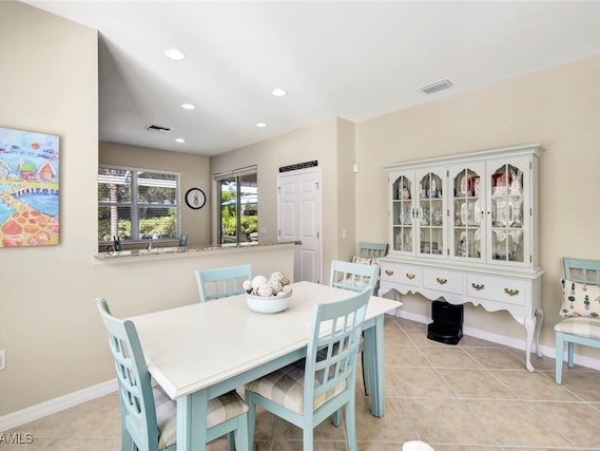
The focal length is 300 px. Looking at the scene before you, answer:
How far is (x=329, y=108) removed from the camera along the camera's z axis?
12.2 feet

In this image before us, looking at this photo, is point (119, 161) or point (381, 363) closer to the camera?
point (381, 363)

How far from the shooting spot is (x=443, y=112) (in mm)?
3438

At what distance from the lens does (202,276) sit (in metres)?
2.05

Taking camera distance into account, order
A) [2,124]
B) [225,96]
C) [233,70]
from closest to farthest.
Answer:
[2,124]
[233,70]
[225,96]

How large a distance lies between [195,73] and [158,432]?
284cm

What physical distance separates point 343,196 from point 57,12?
10.6ft

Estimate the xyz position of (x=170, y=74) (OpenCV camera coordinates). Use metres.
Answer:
(-1.24, -1.44, 2.85)

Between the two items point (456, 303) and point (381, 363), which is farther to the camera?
point (456, 303)

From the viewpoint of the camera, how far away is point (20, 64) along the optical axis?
189 cm

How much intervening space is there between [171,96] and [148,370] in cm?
311

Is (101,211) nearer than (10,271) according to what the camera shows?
No

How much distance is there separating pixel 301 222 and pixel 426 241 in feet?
6.09

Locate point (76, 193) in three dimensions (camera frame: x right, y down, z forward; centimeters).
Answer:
(-157, -22, 209)

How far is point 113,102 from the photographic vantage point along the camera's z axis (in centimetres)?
352

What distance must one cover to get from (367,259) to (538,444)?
7.60 ft

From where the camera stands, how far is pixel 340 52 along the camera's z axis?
8.15ft

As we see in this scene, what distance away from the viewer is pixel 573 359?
2600mm

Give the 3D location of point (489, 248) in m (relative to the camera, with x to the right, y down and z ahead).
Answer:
(1.82, 0.22, 2.89)

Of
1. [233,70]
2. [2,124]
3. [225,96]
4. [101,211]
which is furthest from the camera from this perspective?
[101,211]

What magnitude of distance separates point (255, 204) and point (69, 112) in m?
3.74

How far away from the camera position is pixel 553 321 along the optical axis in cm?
277

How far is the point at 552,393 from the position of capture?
7.27 ft
